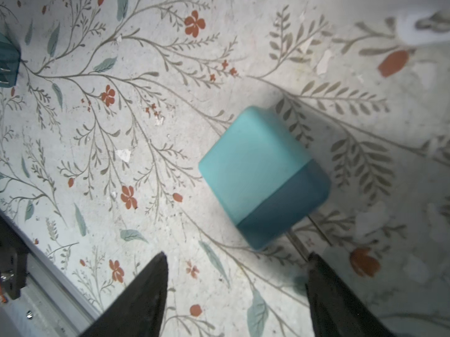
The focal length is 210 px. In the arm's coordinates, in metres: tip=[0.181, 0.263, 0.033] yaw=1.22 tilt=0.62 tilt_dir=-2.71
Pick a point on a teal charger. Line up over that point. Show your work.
Teal charger: at (249, 183)
Going straight down, the gripper lands at: (254, 241)
Offset right in the image ~ 0.009 m (as if seen from straight overhead; perspective puts the point's pixel left of the landing spot)
Offset up in the image ~ 0.037 m
Image right, in the arm's axes = (cos(yaw), sin(yaw)) = (cos(1.22), sin(1.22)) = (0.344, 0.939)
Image up, in the arm's axes = (-sin(yaw), cos(yaw)) = (-0.939, 0.344)
Move = offset right * image right + offset up * image up = 0.009 * (0.344, 0.939) + 0.037 * (-0.939, 0.344) = (-0.032, 0.021) m
Target = tip + move = (0.181, 0.263) + (-0.032, 0.021) = (0.149, 0.284) m
Length of the move = sqrt((-0.032)**2 + 0.021**2) = 0.038 m
Lined up before moving (within 0.02 m)? 0.038 >= 0.02, so no
